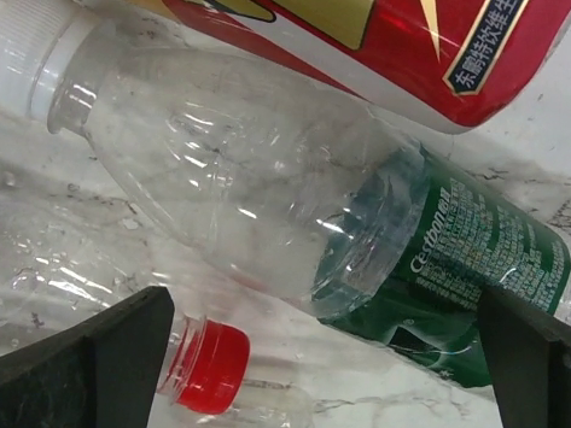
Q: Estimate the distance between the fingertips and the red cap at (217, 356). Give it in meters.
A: 0.05 meters
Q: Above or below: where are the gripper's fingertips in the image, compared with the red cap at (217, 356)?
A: above
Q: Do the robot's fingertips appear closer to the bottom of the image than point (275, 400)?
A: no
